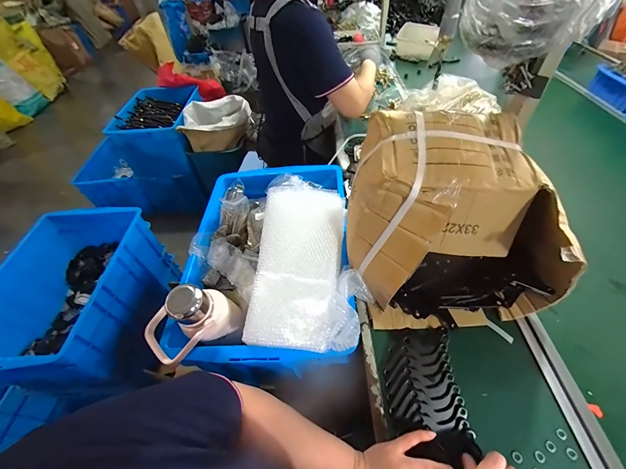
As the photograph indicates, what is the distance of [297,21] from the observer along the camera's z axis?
2.610 feet

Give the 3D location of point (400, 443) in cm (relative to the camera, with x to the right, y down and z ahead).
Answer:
(12.5, 29.9, 40.4)

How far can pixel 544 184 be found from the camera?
385mm

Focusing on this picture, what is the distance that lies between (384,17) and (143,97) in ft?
4.633

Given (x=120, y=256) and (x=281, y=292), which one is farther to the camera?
(x=120, y=256)

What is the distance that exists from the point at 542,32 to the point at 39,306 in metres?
1.530

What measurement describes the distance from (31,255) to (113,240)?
245mm

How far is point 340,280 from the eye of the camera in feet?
1.757

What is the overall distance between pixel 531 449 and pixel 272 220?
0.546m

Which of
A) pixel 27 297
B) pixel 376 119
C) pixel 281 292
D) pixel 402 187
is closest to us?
pixel 402 187

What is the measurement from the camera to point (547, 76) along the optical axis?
16.65 inches

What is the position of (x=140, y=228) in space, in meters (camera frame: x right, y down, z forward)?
(-0.629, -0.021, 1.029)

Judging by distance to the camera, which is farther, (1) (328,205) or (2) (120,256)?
(2) (120,256)

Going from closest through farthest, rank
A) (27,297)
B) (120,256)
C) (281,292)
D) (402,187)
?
1. (402,187)
2. (281,292)
3. (120,256)
4. (27,297)

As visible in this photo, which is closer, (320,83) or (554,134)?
(320,83)

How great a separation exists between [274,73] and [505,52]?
0.690 metres

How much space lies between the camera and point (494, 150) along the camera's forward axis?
16.33 inches

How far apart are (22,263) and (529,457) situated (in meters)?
1.457

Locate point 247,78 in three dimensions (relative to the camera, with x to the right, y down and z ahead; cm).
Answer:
(-57.1, -137.1, 247.2)

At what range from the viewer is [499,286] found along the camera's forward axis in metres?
0.483

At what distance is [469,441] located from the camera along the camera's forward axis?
407 mm

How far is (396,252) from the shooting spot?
44.7 cm

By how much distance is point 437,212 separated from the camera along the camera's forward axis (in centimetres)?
40.0
